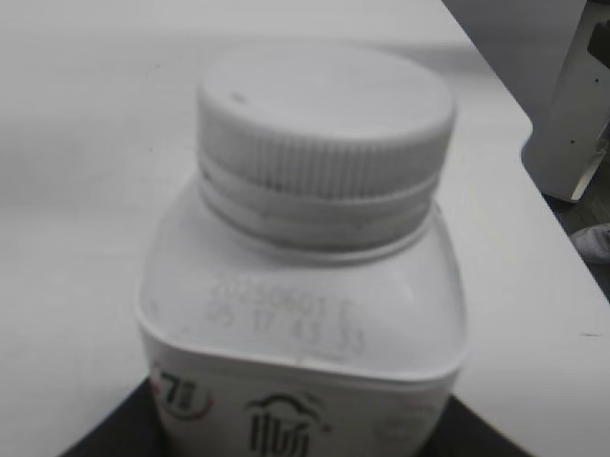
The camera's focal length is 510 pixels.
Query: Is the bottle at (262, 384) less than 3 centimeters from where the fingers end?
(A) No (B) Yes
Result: A
